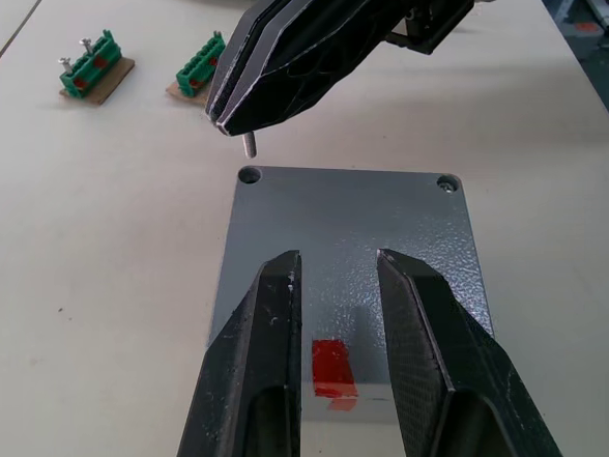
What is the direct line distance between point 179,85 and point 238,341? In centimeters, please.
21.9 cm.
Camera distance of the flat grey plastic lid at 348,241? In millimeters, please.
131 mm.
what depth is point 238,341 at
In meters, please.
0.067 m.
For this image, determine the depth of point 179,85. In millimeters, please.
248 mm.
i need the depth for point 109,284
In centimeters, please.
18.4 cm.
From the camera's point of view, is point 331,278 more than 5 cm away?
Yes.
